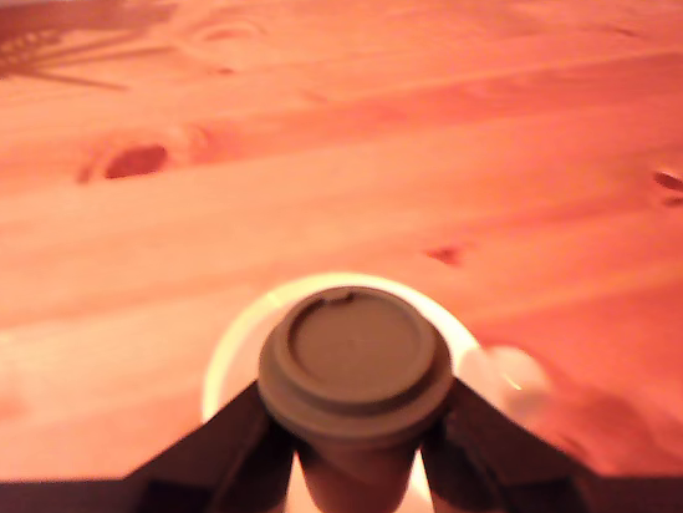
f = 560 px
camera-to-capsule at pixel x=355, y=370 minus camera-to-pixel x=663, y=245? -20 cm.
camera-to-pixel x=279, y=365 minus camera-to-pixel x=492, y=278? -19 cm.
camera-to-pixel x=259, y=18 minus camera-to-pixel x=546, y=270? 16 cm.
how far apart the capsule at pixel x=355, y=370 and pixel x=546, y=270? 22 cm.
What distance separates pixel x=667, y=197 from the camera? 32 cm.
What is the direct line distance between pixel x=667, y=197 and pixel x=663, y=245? 4 cm.
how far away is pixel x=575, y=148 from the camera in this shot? 35 cm.
